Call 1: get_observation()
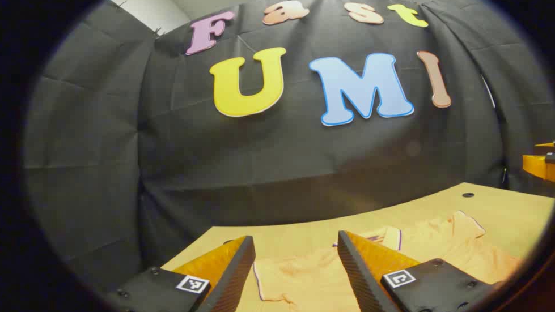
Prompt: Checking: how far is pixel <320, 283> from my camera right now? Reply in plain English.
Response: 0.275m.

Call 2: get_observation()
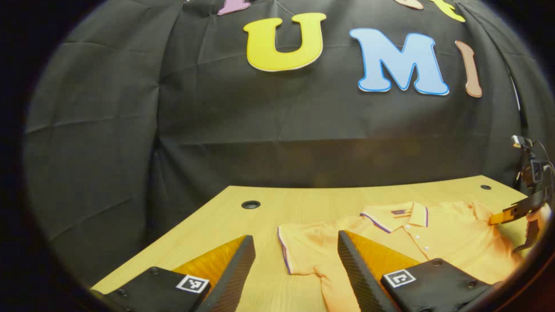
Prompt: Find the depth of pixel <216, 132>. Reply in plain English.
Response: I'd say 0.761m.

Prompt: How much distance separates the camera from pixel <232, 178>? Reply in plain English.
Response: It's roughly 0.786m from the lens.

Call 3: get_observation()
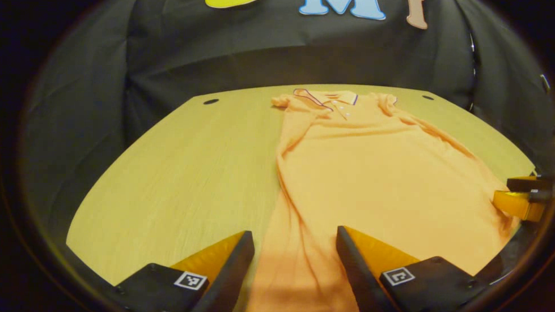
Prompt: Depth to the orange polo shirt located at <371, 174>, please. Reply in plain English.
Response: Its depth is about 0.224m.

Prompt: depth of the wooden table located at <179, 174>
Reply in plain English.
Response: Depth: 0.266m.

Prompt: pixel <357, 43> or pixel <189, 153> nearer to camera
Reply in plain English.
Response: It looks like pixel <189, 153> is nearer.

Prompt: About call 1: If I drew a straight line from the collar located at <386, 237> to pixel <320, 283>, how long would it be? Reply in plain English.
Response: Straight line: 0.233m.

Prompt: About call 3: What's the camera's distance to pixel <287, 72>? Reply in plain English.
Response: The depth is 0.725m.

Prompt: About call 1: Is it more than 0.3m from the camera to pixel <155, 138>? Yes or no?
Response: yes

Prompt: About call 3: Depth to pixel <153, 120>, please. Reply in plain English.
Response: About 0.884m from the camera.

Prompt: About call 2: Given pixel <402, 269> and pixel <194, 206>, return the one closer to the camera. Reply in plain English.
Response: Pixel <402, 269> is closer.

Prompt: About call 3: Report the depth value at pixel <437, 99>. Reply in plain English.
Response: 0.582m.

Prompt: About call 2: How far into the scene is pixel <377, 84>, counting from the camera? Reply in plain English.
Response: The depth is 0.574m.

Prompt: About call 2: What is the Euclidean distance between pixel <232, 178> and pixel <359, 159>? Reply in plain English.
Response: Close to 0.542m.

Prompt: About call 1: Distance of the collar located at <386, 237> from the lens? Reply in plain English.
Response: That's 0.374m.

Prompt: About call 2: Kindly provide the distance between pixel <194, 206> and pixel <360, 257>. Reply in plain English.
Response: Estimated: 0.946m.

